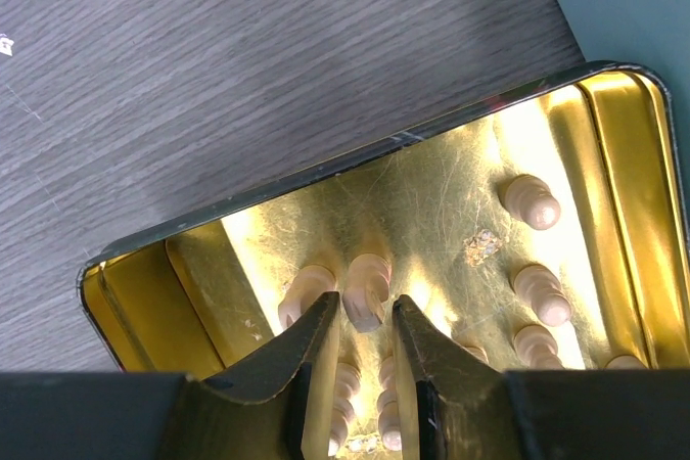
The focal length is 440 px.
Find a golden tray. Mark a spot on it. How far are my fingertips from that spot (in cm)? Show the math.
Where the fingertips would meet: at (362, 304), depth ~ 14.9 cm
Golden tray: at (183, 286), depth ~ 18.3 cm
Forward = object depth - fingertip depth = 18.3 - 14.9 = 3.4 cm
Right of the fingertips ~ -7.5 cm
Down from the fingertips ~ -0.3 cm
Straight-line distance = sqrt(forward**2 + right**2 + down**2) = sqrt(3.4**2 + (-7.5)**2 + (-0.3)**2) = 8.2 cm
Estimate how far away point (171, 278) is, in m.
0.18
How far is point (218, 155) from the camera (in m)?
0.17
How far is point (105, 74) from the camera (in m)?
0.17
